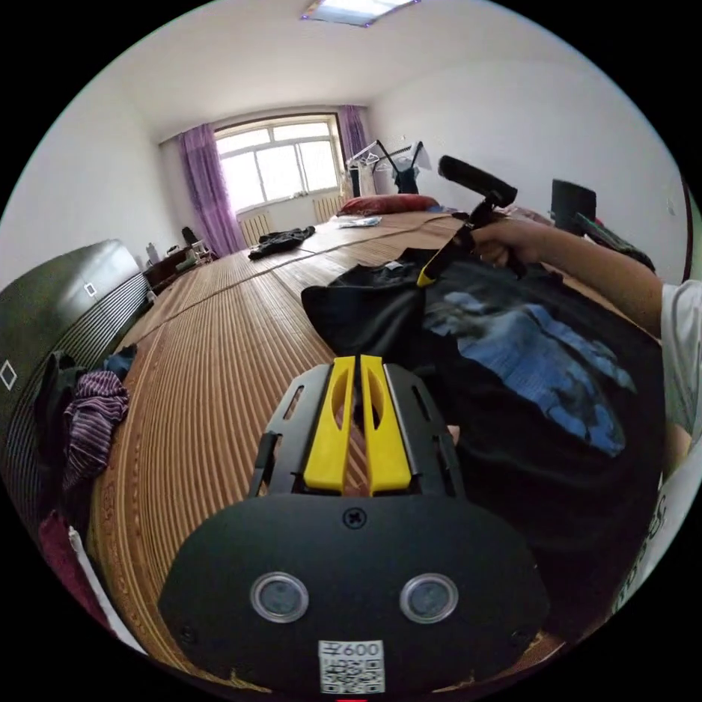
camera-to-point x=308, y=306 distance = 987 mm
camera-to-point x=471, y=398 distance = 522 mm
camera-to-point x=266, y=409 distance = 609 mm
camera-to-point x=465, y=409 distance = 506 mm
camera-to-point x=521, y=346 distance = 592 mm
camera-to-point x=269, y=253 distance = 2394 mm
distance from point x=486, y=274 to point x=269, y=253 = 2399 mm
